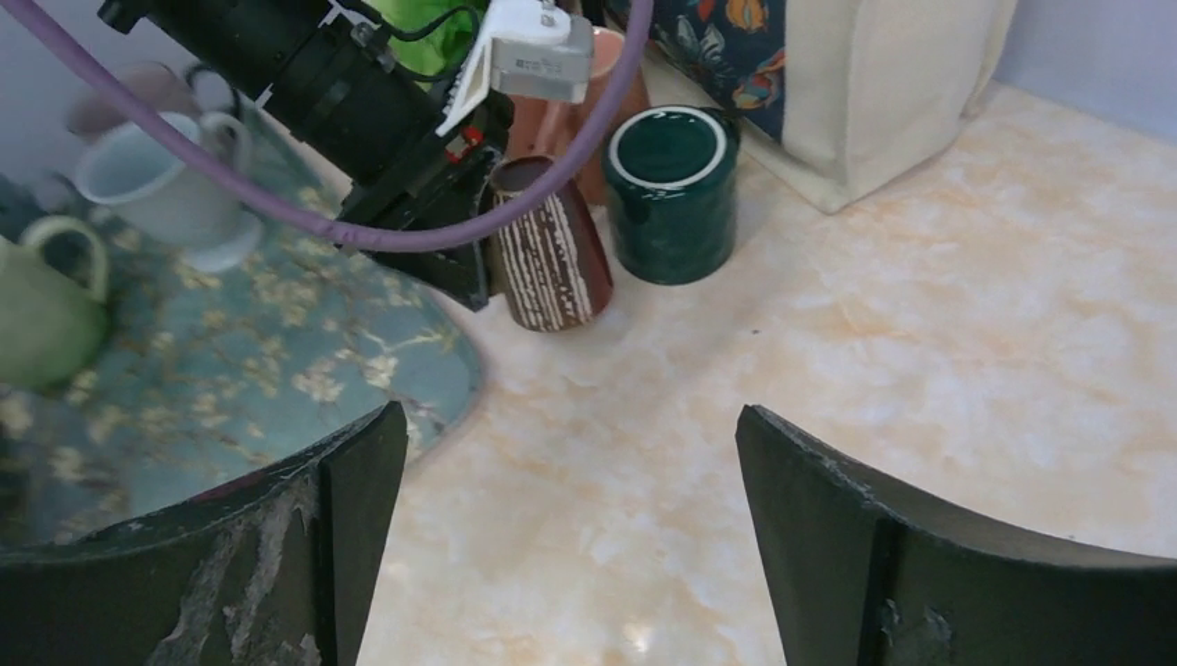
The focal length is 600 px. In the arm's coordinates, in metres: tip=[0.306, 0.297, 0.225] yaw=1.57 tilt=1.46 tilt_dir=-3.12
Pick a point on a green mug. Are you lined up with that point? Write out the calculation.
Green mug: at (672, 153)
Spot straight below the gripper: (652, 590)
Gap right in the picture ≈ 0.035 m
Gap up in the picture ≈ 0.225 m
Picture right, in the arm's axes = (cos(yaw), sin(yaw)) = (cos(1.57), sin(1.57)) = (0.001, 1.000)
Picture up, in the arm's axes = (-sin(yaw), cos(yaw)) = (-1.000, 0.001)
Move = gap right × picture right + gap up × picture up = 0.035 × (0.001, 1.000) + 0.225 × (-1.000, 0.001) = (-0.225, 0.035) m
Target = tip + move = (0.306, 0.297) + (-0.225, 0.035) = (0.081, 0.332) m
Length of the move = √((-0.225)² + 0.035²) = 0.228 m
Lined up (within 0.02 m)? 0.228 ≥ 0.02, so no
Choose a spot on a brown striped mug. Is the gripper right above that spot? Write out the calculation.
Brown striped mug: at (550, 264)
Spot straight below the gripper: (652, 590)
Gap right in the picture ≈ -0.036 m
Gap up in the picture ≈ 0.146 m
Picture right, in the arm's axes = (cos(yaw), sin(yaw)) = (cos(1.57), sin(1.57)) = (0.001, 1.000)
Picture up, in the arm's axes = (-sin(yaw), cos(yaw)) = (-1.000, 0.001)
Move = gap right × picture right + gap up × picture up = -0.036 × (0.001, 1.000) + 0.146 × (-1.000, 0.001) = (-0.146, -0.036) m
Target = tip + move = (0.306, 0.297) + (-0.146, -0.036) = (0.160, 0.261) m
Length of the move = √((-0.146)² + (-0.036)²) = 0.150 m
Lined up (within 0.02 m)? 0.150 ≥ 0.02, so no
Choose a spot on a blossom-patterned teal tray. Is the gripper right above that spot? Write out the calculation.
Blossom-patterned teal tray: at (258, 353)
Spot straight below the gripper: (652, 590)
Gap right in the picture ≈ -0.273 m
Gap up in the picture ≈ 0.166 m
Picture right, in the arm's axes = (cos(yaw), sin(yaw)) = (cos(1.57), sin(1.57)) = (0.001, 1.000)
Picture up, in the arm's axes = (-sin(yaw), cos(yaw)) = (-1.000, 0.001)
Move = gap right × picture right + gap up × picture up = -0.273 × (0.001, 1.000) + 0.166 × (-1.000, 0.001) = (-0.166, -0.273) m
Target = tip + move = (0.306, 0.297) + (-0.166, -0.273) = (0.140, 0.024) m
Length of the move = √((-0.166)² + (-0.273)²) = 0.320 m
Lined up (within 0.02 m)? 0.320 ≥ 0.02, so no
